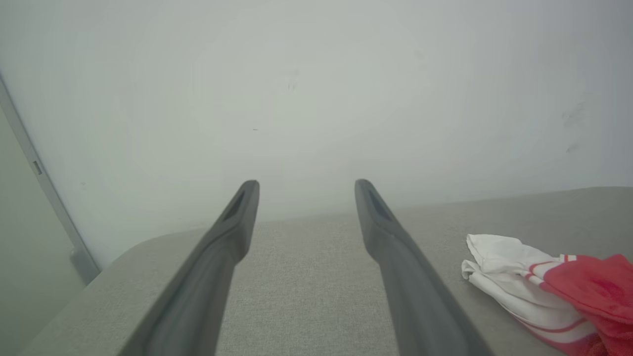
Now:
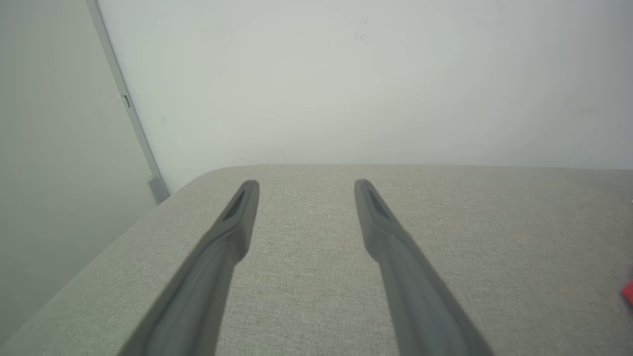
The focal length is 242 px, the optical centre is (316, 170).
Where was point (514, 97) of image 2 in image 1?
[442, 133]
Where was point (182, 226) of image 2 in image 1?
[92, 338]
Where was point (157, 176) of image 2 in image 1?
[82, 249]
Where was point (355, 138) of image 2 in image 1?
[300, 184]
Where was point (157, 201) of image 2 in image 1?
[85, 279]
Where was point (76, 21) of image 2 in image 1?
out of view
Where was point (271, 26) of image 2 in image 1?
[198, 80]
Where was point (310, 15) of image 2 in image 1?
[238, 68]
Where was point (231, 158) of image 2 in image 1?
[168, 219]
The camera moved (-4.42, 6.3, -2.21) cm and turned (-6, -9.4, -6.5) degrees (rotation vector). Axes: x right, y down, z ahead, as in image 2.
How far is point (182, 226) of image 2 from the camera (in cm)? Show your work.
In image 1: (92, 338)
Lens distortion: too large to triangulate
Depth by eye ≈ 36.8 cm
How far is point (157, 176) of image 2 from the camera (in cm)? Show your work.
In image 1: (82, 249)
Lens distortion: too large to triangulate
Depth by eye ≈ 87.2 cm
